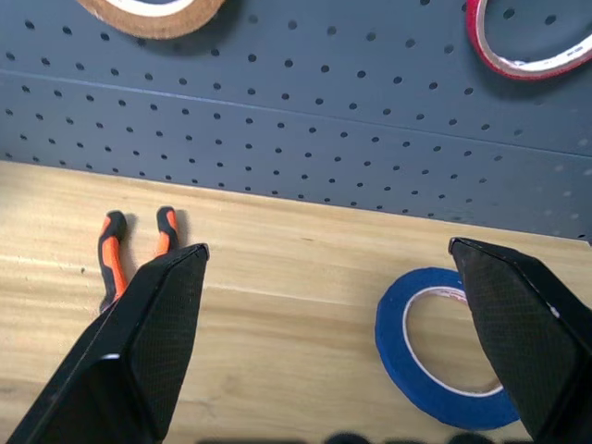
At what distance from the camera does point [442, 205] appear? [cm] Leave out the unit.
33.0

Depth of point [341, 117] from the viewer? [cm] Leave out the unit.
27.0

is the camera less than 13 centimetres away from point [157, 198]
no

Estimate the distance between the camera and point [535, 398]. [cm] Leave out the unit.
6.9

Which lies at a shorter distance from the camera: point [202, 222] or point [327, 64]?
point [327, 64]

Please determine how far apart point [341, 117] and point [442, 205] are. [cm] Leave out the unit.
13.3

